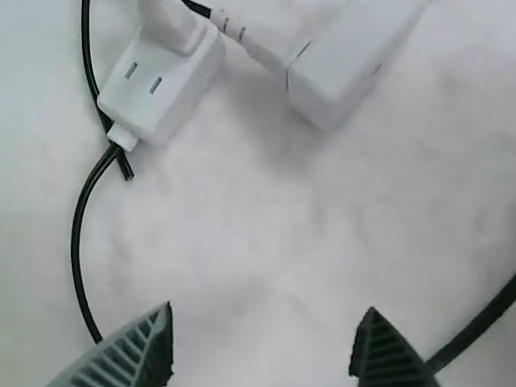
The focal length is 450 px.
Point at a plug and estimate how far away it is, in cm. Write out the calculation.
Pixel: (163, 75)
Opposite edges: (119, 61), (202, 95)
Size in pixels = √((202 − 119)² + (95 − 61)²) = 90 px
True size ≈ 3.4 cm
Depth = focal length × true size / size in pixels = 450 × 3.4 / 90 = 17.0 cm
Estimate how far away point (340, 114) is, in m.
0.159
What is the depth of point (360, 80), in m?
0.145
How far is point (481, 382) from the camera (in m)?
0.151
